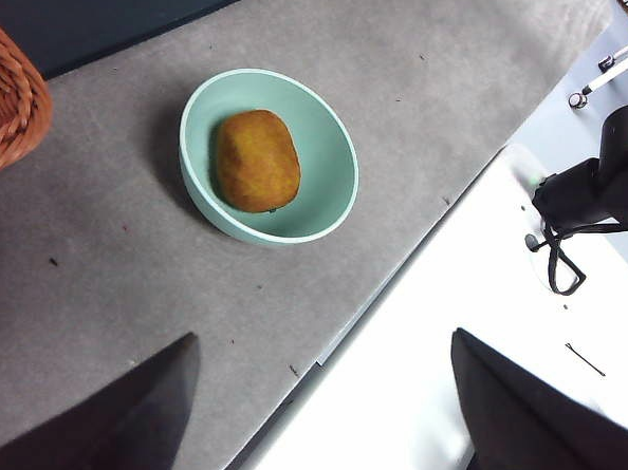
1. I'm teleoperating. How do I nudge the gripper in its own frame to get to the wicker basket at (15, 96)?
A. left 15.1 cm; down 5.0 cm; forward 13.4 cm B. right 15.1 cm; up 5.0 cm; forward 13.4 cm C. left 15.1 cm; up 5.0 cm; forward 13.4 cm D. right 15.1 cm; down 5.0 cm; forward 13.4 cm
C. left 15.1 cm; up 5.0 cm; forward 13.4 cm
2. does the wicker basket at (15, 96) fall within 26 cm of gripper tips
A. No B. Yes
B. Yes
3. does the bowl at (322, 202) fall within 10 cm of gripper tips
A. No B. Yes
A. No
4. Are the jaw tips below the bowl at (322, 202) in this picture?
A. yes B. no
A. yes
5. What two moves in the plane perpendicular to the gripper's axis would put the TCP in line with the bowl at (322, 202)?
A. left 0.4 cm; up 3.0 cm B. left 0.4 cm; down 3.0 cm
B. left 0.4 cm; down 3.0 cm
